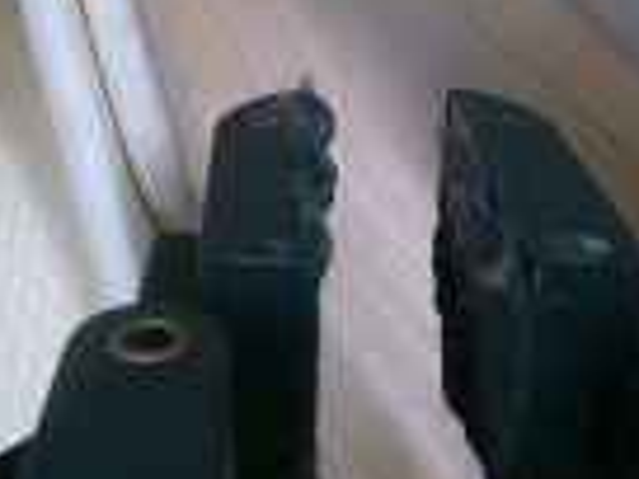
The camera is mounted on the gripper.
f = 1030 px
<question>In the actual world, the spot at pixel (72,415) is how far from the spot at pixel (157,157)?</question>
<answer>Approximately 0.048m</answer>
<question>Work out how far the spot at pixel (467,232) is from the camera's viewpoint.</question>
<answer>Approximately 0.098m</answer>
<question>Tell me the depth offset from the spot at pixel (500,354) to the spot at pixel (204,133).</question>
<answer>Approximately 0.088m</answer>
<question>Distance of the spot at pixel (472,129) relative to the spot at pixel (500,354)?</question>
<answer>Approximately 0.025m</answer>
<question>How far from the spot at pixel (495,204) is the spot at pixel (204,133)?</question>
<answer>Approximately 0.094m</answer>
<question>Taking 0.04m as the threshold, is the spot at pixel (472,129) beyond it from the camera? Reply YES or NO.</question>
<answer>YES</answer>
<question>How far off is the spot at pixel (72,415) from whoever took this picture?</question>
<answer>Approximately 0.065m</answer>
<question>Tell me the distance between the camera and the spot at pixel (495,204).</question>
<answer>Approximately 0.089m</answer>
